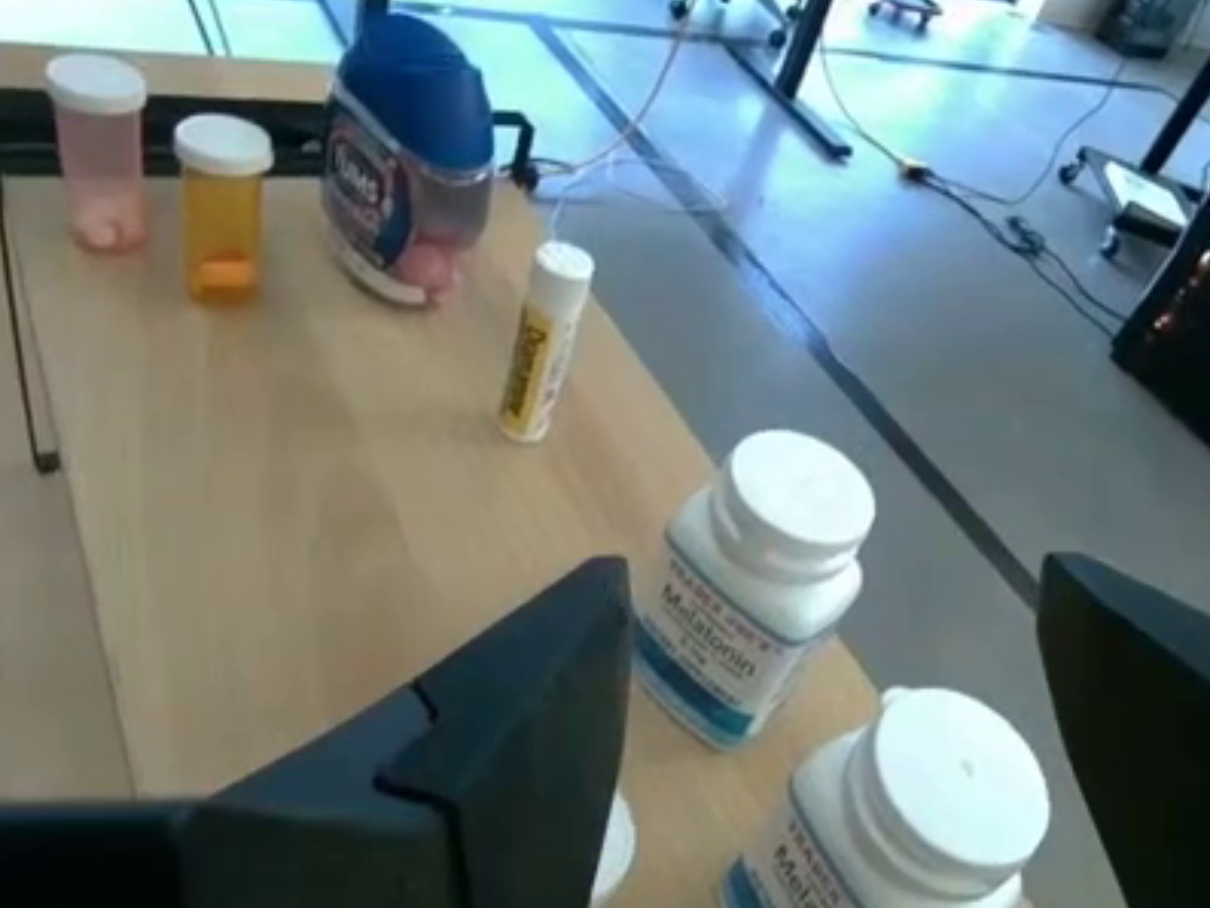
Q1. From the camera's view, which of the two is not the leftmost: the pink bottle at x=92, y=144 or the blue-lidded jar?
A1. the blue-lidded jar

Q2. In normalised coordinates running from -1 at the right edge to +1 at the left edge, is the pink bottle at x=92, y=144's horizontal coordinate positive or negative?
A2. positive

